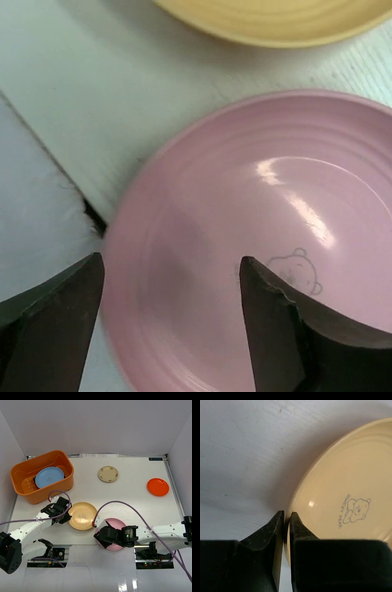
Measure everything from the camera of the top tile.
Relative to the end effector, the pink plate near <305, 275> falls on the right.
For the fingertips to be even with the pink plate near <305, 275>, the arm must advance 24 mm.
